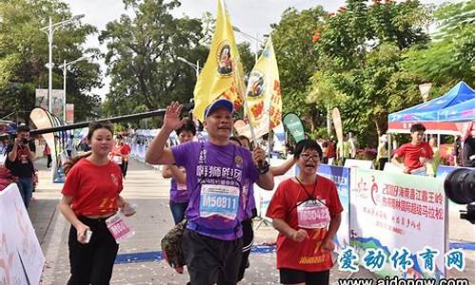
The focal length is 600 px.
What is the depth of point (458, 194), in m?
2.613
